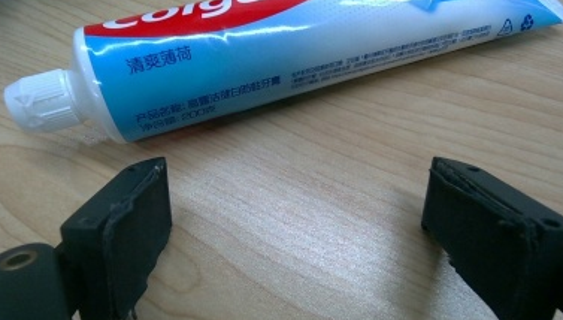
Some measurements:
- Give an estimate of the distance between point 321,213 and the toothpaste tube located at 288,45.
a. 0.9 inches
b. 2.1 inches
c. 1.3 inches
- b
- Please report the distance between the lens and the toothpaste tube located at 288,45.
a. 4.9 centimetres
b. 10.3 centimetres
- b
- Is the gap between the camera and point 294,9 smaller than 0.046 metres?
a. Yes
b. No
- b
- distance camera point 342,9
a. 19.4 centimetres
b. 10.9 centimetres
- b
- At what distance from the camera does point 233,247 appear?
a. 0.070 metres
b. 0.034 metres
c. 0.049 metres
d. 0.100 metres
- d
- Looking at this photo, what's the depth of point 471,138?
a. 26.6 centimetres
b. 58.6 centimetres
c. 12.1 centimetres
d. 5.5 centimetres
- c
